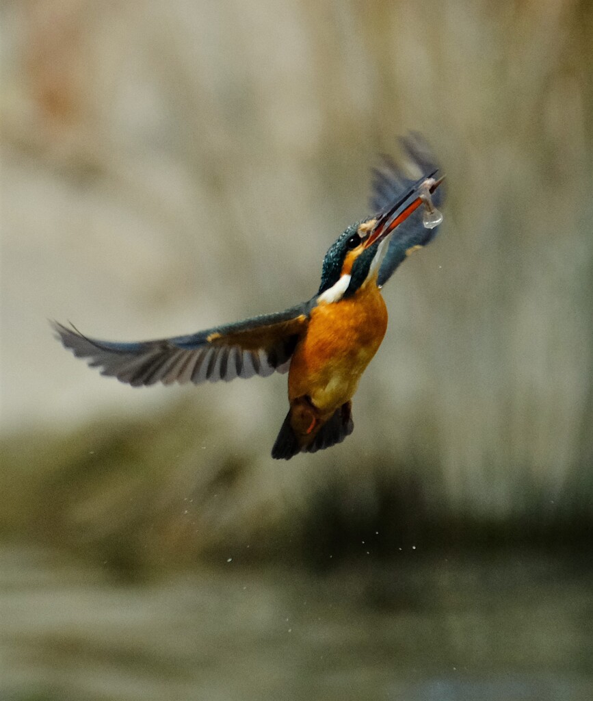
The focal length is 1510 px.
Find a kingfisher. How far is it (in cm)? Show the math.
Location: (309, 324)
Edges: (133, 386), (441, 218)
Size in the image = sqrt((441 - 133)^2 + (386 - 218)^2) = 351 px
Real size ≈ 15.5 cm
Distance = focal length * real size / size in the image = 1510 * 15.5 / 351 = 66.7 cm
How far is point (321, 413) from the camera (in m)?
0.693
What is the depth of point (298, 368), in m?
0.680
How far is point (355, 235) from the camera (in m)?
0.647
